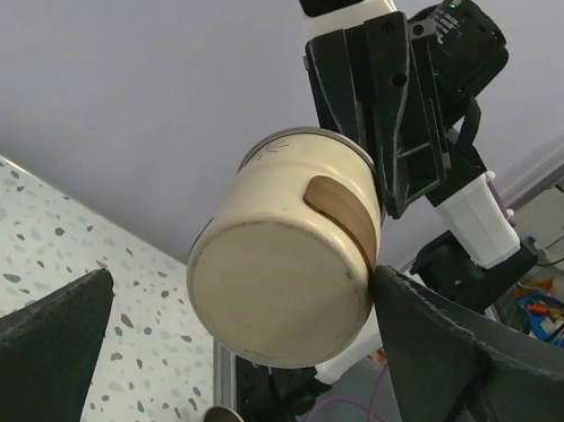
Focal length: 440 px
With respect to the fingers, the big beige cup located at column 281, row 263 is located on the right.
